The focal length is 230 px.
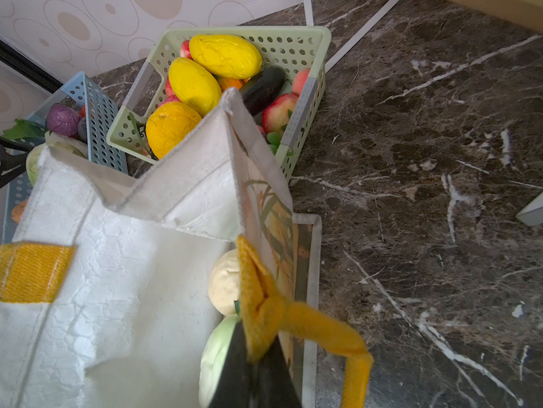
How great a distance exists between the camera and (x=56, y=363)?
0.173 metres

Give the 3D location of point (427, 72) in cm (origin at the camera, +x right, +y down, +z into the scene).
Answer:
(19.9, -15.8, 30.5)

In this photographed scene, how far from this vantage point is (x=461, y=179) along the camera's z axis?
10.30 inches

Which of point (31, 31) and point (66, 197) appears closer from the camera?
point (66, 197)

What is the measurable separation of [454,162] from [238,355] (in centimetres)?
30.3

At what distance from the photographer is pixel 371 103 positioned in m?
0.317

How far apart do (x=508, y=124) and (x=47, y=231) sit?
440 mm

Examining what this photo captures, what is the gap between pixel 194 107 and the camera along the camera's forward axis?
307 mm

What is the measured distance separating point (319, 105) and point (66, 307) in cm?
35.7

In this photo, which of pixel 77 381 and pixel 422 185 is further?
pixel 422 185

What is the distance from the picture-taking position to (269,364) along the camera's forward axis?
6.9 centimetres

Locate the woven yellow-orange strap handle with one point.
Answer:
(264, 311)

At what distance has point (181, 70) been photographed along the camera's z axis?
12.35 inches

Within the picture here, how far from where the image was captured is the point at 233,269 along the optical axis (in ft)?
0.804

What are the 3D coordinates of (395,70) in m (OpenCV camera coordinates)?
(0.167, -0.169, 0.319)

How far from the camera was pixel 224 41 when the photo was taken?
306mm

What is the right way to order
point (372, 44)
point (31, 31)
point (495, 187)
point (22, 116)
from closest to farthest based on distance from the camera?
point (495, 187), point (372, 44), point (31, 31), point (22, 116)

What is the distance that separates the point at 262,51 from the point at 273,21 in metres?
0.135
